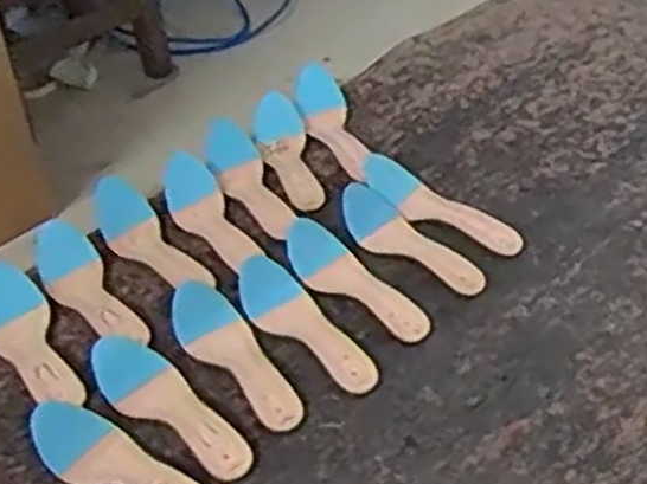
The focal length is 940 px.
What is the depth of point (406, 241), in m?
1.204
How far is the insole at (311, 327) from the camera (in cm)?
111.5
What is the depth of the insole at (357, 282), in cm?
117.8
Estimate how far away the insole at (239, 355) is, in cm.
107.9
